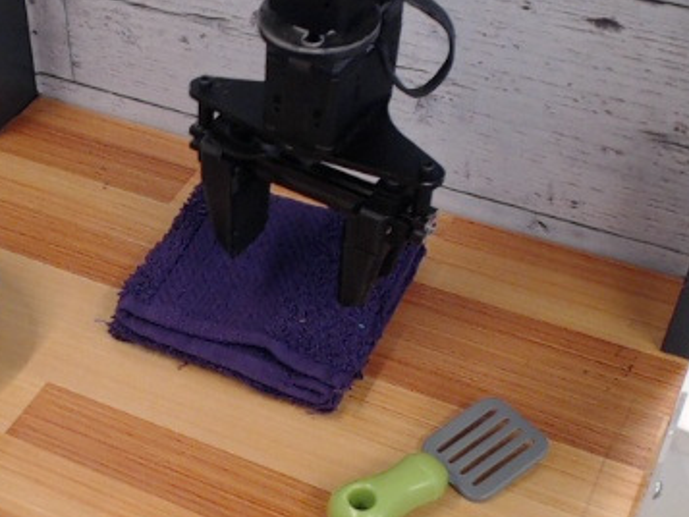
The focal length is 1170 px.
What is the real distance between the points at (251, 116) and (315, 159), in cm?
3.1
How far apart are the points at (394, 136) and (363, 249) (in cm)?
4.1
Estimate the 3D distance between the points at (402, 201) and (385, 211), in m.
0.009
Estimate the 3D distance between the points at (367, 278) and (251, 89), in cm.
8.2
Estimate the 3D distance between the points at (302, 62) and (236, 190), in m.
0.072
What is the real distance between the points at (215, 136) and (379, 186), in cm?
6.7
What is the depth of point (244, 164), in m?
0.444
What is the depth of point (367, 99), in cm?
41.4
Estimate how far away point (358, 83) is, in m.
0.400
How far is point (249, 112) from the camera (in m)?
0.425
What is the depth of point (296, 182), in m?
0.433
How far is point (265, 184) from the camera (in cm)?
46.7
